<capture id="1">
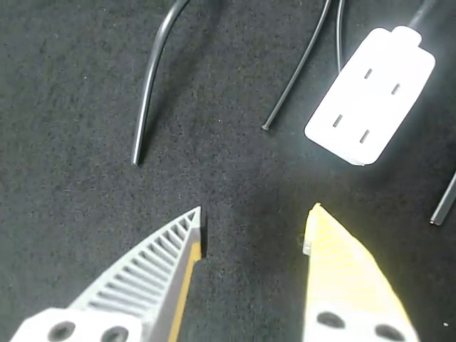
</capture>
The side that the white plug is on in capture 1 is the right.
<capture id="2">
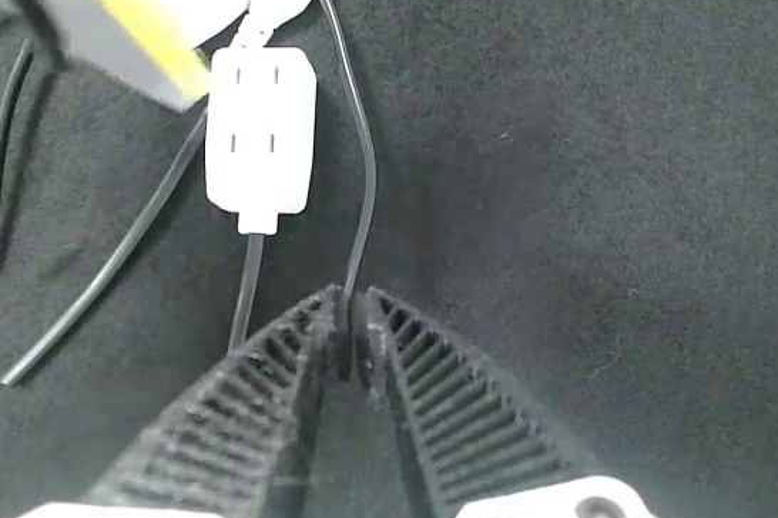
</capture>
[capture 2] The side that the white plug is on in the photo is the left.
